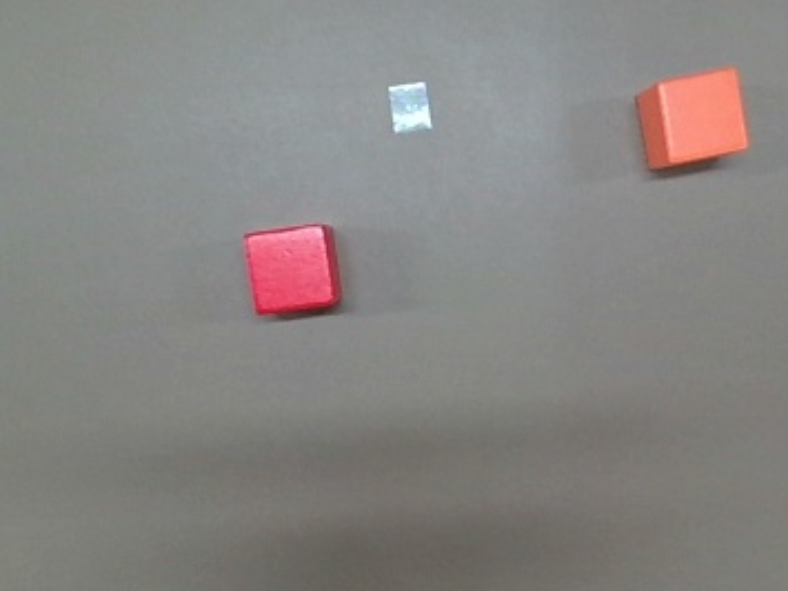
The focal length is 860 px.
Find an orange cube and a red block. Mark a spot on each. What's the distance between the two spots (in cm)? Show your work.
Orange cube: pixel (691, 116), depth ≈ 51.5 cm
Red block: pixel (291, 261), depth ≈ 51.9 cm
Difference in the image plane ≈ 25.5 cm
Depth difference = 51.9 − 51.5 = 0.4 cm
Straight-line distance = √(difference in the image plane² + depth difference²) = √(25.5² + 0.4²) = 25.5 cm
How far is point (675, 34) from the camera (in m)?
0.556
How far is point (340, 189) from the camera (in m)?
0.559
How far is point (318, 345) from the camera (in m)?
0.571
